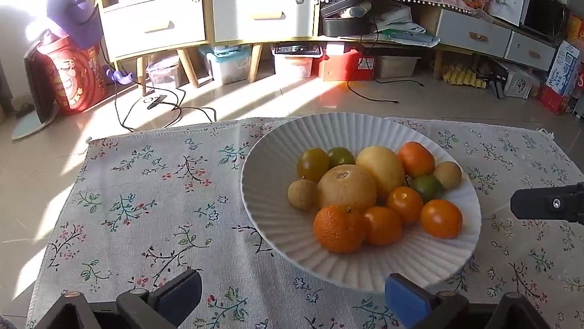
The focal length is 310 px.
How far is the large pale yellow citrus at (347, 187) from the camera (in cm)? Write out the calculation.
True size ≈ 4.9 cm
Edge pixels: (317, 185), (376, 189)
Apparent size = √((376 - 317)² + (189 - 185)²) = 59 px
Depth = focal length · true size / apparent size = 310 · 4.9 / 59 = 25.7 cm
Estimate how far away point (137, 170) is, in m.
0.299
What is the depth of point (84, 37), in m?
0.818
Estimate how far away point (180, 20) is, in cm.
85.8
